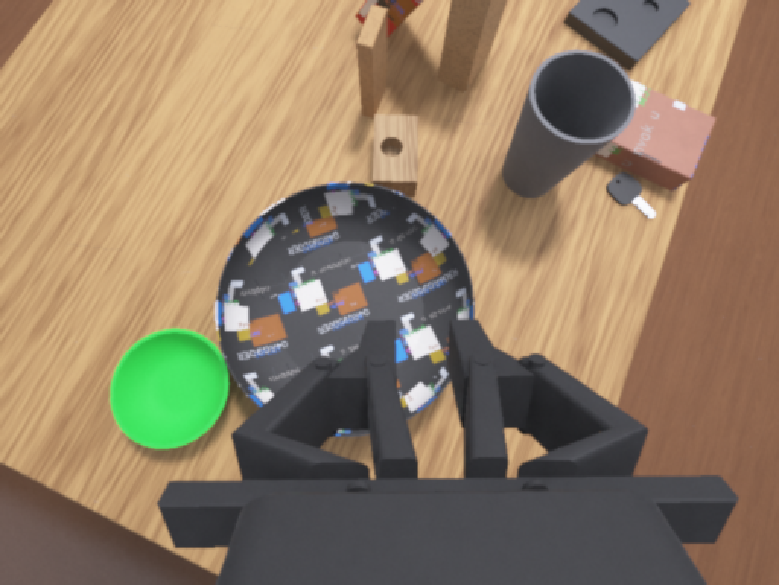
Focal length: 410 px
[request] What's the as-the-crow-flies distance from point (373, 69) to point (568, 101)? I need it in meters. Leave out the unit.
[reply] 0.158
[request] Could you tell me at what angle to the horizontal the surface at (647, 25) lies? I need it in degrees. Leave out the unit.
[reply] 0
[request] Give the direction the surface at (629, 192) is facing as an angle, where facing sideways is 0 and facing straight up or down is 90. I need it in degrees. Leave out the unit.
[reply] 89
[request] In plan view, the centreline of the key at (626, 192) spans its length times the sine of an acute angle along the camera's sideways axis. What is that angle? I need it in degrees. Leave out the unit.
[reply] 44
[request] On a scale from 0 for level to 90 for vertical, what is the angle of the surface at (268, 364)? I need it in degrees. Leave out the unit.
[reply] 38
